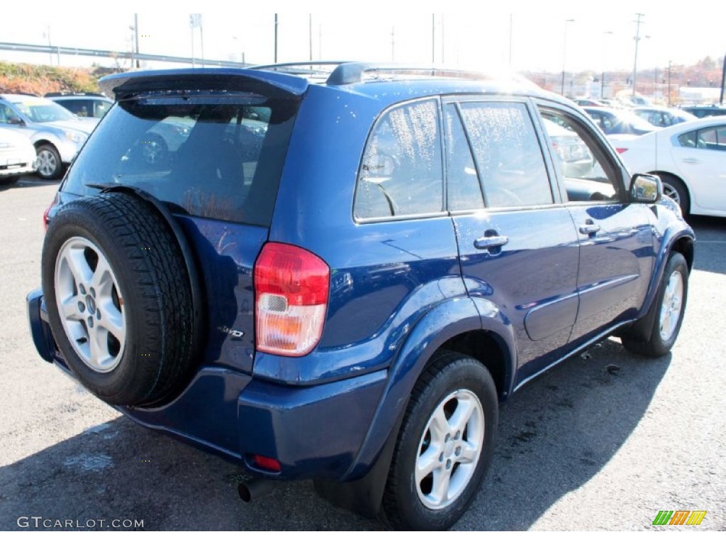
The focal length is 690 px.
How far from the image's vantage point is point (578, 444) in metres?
3.66

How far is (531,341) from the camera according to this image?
132 inches

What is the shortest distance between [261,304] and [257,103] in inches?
30.3

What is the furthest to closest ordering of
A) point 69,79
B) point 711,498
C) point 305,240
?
point 69,79, point 711,498, point 305,240

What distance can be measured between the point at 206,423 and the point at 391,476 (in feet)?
2.35

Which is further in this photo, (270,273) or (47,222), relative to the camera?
(47,222)

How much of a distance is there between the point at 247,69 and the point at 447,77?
0.99 meters

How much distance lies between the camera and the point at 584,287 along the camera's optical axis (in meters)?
3.71

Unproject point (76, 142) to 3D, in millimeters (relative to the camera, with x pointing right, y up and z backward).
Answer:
(-5887, 2677, -14227)

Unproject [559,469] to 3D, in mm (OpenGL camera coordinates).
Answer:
(964, -971, -3398)

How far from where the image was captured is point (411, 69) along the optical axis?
307 centimetres

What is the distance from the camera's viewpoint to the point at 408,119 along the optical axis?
2762 mm

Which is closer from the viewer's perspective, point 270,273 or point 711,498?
point 270,273

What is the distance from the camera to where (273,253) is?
2.32 metres

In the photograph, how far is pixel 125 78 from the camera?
3.02m

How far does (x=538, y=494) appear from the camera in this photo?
318 centimetres

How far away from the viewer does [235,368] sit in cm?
242

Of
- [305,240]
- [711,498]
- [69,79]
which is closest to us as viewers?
[305,240]

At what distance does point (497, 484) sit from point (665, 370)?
6.86ft

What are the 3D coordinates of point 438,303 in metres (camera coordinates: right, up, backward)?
(0.29, -0.12, -2.66)

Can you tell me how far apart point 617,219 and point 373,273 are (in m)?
2.14

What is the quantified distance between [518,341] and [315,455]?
1287 mm
